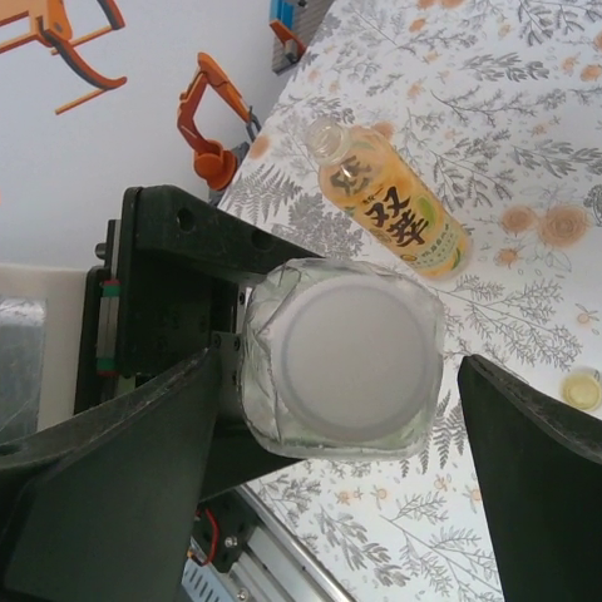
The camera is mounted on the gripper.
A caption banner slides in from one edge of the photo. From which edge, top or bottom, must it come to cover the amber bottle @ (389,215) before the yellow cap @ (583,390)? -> top
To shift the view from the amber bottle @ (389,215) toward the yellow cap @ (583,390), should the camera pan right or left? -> right
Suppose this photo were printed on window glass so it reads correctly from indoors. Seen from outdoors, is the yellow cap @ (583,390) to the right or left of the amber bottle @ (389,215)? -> left
